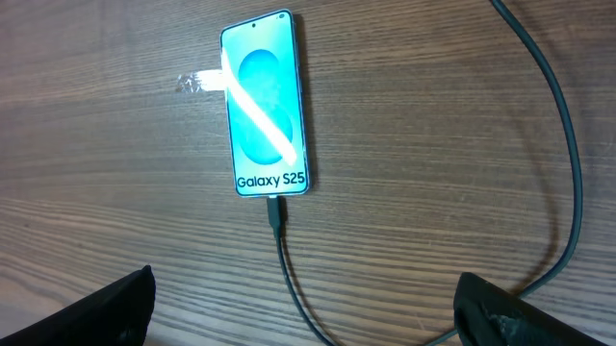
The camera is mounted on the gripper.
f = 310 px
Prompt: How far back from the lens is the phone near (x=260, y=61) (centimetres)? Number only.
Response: 25.6

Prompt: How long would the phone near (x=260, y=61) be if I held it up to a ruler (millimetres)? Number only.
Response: 146

